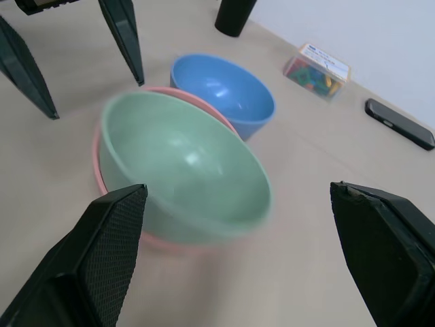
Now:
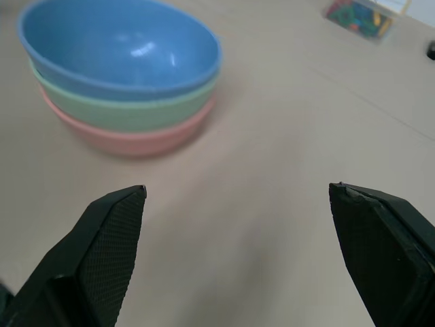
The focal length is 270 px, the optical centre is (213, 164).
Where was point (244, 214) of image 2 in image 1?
[258, 282]
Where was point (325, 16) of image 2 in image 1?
[286, 75]
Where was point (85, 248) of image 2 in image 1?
on the gripper
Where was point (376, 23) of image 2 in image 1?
[328, 85]
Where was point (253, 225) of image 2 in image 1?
[269, 293]
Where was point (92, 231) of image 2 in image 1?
on the gripper
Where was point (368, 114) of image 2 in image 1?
[335, 168]
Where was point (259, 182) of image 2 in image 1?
[264, 245]
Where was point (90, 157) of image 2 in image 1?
hidden
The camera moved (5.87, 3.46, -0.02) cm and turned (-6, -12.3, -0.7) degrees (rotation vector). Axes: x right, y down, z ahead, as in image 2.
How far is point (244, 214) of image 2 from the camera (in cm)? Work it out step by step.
Same point in image 1: (258, 282)
Lens distortion: small
Without the rotation = (258, 282) rotated by (6, 12.3, 0.7) degrees = (316, 256)
Disparity in x = 316 - 244 = 72 px
Pixels from centre = 316 - 213 = 103 px
Depth = (focal length × move right - pixels from centre × move ahead) / disparity = (270 × 5.87 - 103 × (-0.02)) / 72 = (1584.9 - (-2.06)) / 72 = 1586.96 / 72 = 22.0 cm
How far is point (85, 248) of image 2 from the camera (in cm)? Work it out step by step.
Same point in image 1: it moves with the camera, so can't triangulate
Estimated depth ≈ 6.0 cm
